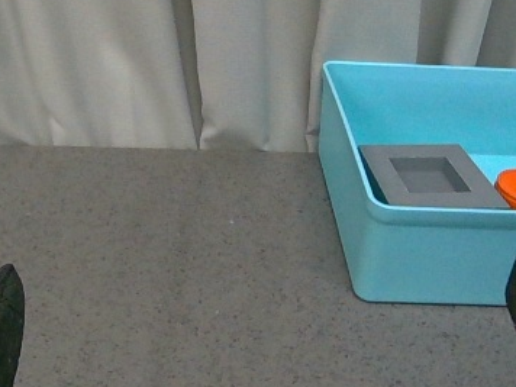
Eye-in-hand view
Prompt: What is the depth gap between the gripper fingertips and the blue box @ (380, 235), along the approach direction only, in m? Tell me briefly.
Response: 0.251 meters ahead.

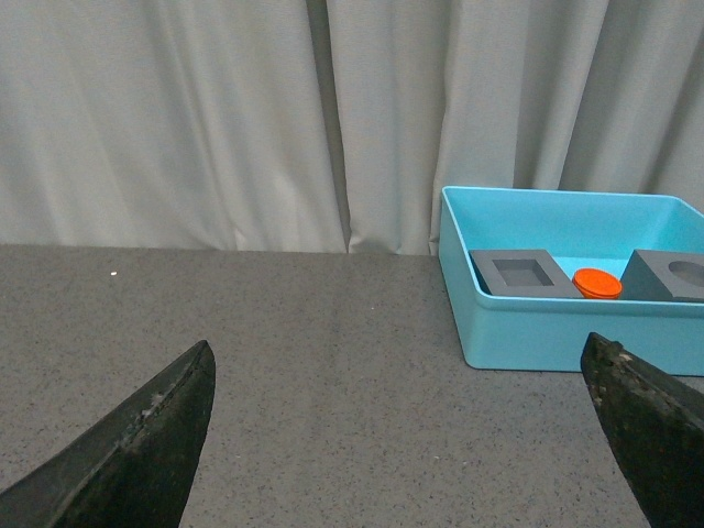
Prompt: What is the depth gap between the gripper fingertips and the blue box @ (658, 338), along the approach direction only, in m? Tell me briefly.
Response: 0.250 meters ahead.

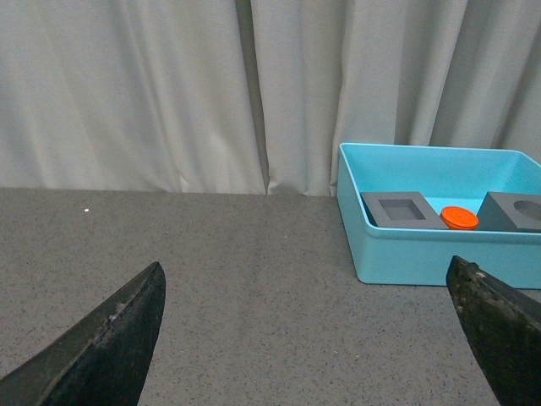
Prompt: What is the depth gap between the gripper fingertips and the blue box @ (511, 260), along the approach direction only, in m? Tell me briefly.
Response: 0.249 meters ahead.

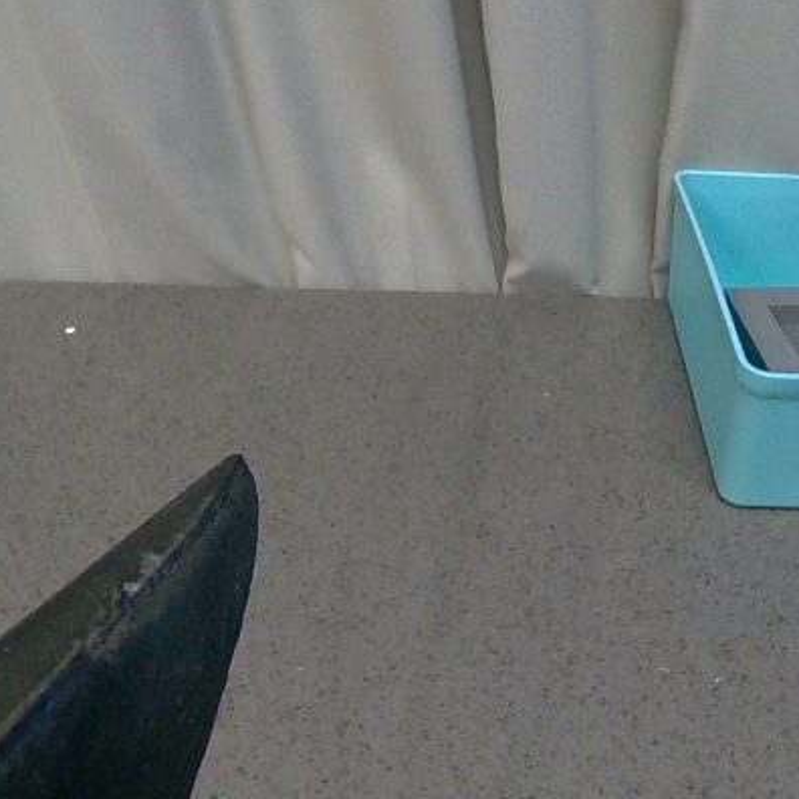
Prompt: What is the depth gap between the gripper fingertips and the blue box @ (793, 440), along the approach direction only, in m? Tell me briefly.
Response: 0.252 meters ahead.

